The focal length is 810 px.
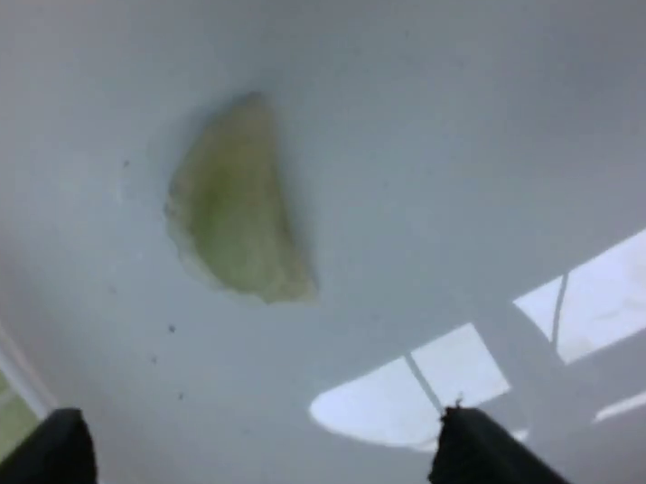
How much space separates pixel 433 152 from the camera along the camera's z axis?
0.178 meters

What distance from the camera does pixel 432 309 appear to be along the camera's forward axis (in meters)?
0.193

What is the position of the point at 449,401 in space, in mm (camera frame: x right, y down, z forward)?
(31, 39, 204)

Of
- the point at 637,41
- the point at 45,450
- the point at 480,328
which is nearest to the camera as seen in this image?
the point at 45,450

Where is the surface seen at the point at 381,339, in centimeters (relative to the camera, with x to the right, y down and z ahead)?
(1.4, 2.3, 19.4)

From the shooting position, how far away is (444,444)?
0.111m

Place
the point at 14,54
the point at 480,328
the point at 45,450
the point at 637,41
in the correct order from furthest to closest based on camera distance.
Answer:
1. the point at 480,328
2. the point at 637,41
3. the point at 14,54
4. the point at 45,450

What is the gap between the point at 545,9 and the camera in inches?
6.73

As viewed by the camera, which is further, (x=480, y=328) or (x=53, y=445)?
(x=480, y=328)

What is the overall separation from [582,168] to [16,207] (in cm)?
12.2

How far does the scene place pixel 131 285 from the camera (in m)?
0.177

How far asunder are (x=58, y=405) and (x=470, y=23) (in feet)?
0.386

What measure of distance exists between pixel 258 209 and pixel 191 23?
4.1 centimetres

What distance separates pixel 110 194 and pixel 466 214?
0.257ft

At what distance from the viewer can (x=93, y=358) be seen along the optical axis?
178 mm

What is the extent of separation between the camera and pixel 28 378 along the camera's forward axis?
16.8cm

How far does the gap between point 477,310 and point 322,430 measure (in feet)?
0.156

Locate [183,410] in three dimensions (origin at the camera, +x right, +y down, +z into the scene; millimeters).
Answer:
(-33, 40, 190)

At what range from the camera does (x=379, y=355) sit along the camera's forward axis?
19.5 cm

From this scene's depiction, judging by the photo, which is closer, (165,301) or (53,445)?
(53,445)

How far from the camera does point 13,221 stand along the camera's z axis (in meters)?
0.164

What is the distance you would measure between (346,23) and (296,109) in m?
0.019

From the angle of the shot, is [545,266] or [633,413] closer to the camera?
[545,266]
